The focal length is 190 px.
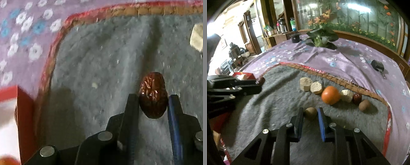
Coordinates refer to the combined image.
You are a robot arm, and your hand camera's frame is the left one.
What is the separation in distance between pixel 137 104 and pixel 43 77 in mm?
133

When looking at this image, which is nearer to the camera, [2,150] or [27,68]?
[2,150]

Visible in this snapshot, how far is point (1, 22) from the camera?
292 mm

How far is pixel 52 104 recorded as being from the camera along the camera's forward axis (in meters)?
0.192

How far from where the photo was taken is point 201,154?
0.224ft

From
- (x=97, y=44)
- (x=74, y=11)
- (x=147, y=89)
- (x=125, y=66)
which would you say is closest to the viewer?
(x=147, y=89)

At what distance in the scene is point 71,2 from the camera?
0.263m

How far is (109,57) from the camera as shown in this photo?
20.0 cm

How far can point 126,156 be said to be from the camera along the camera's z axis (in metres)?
0.076

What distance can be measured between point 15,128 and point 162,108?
15.8 cm

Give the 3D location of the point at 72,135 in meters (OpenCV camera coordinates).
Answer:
(-0.029, 0.050, 0.173)

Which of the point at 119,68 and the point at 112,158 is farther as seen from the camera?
the point at 119,68

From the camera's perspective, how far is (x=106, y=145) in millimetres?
80

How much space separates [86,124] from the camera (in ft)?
0.573

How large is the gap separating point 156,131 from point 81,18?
0.164m

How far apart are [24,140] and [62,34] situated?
0.433 feet

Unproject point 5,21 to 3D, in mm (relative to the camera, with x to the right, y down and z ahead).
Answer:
(-174, -95, 290)
